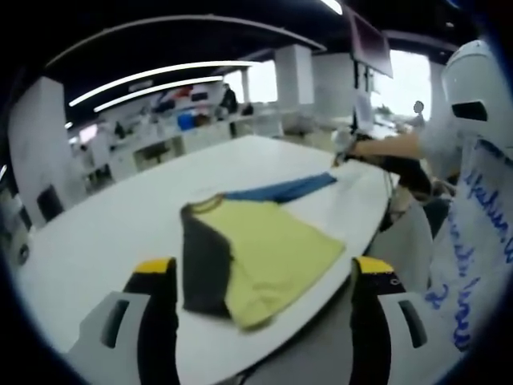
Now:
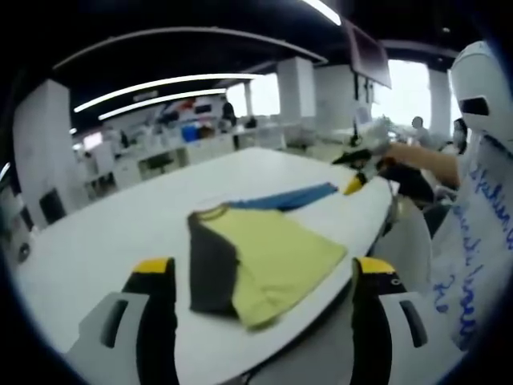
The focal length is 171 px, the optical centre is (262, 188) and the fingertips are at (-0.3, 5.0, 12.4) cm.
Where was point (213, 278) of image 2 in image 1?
[207, 276]
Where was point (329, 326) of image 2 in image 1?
[326, 326]
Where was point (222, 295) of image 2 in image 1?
[216, 294]
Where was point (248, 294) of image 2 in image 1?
[241, 293]
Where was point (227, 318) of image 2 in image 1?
[221, 318]
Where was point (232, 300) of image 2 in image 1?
[225, 299]
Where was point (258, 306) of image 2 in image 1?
[252, 305]
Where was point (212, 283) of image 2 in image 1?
[205, 281]
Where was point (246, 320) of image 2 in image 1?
[239, 320]
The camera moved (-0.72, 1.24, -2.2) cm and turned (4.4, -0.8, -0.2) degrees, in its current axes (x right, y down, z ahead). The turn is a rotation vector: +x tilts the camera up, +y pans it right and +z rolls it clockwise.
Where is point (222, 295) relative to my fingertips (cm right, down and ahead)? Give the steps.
Match in image 1: (216, 294)
Lens distortion: large, but it mostly cancels out here
With the camera's turn undone = (216, 294) rotated by (-4.4, 0.8, 0.2) degrees = (216, 313)
Parallax in y = 313 − 295 = 18 px
Pixels from centre = 313 − 188 = 125 px
Depth = (focal length × move down − pixels from centre × move ahead) ÷ parallax = (171 × 1.24 − 125 × (-2.2)) ÷ 18 = (212.04 − (-275)) ÷ 18 = 487.04 ÷ 18 = 27.1 cm
Right of the camera ≈ -7.5 cm
Down from the camera ≈ 20.3 cm
Offset = (right, down, depth) − fingertips = (-7.5, 20.3, 27.1) − (-0.3, 5.0, 12.4) = (-7.2, 15.3, 14.7) cm
Between the fingers? no
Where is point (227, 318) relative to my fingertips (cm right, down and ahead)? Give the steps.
Match in image 1: (221, 318)
Lens distortion: too large to triangulate
Depth by eye ≈ 24.5 cm
Right of the camera ≈ -6.4 cm
Down from the camera ≈ 24.2 cm
Offset = (right, down, depth) − fingertips = (-6.4, 24.2, 24.5) − (-0.3, 5.0, 12.4) = (-6.1, 19.2, 12.1) cm
Between the fingers? no
